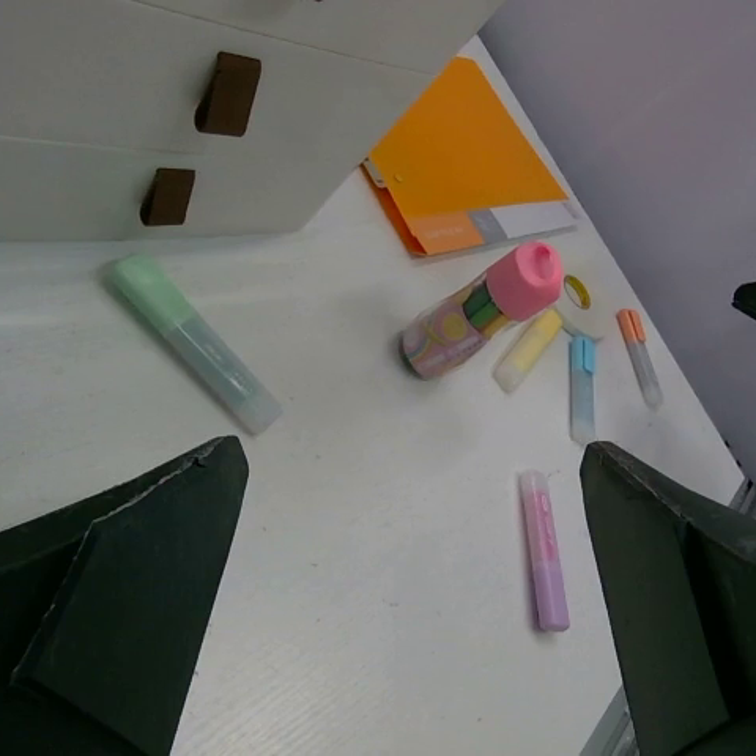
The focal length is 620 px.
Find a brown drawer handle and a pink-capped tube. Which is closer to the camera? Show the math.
Brown drawer handle: pixel (226, 109), depth ≈ 27.2 cm
Pink-capped tube: pixel (547, 574), depth ≈ 43.6 cm
Comparison: 27.2 < 43.6
Closer: brown drawer handle
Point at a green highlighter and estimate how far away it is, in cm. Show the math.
Pixel: (137, 276)
Edges: (122, 260), (271, 423)
Span in the image = √((271 − 122)² + (423 − 260)²) = 221 px
Physical span ≈ 11.7 cm
Depth = focal length × physical span / span in the image = 620 × 11.7 / 221 = 32.8 cm
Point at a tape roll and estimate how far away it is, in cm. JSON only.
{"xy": [586, 307], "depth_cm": 65.9}
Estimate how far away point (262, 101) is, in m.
0.29
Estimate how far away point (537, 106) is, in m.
0.85
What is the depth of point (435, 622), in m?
0.38
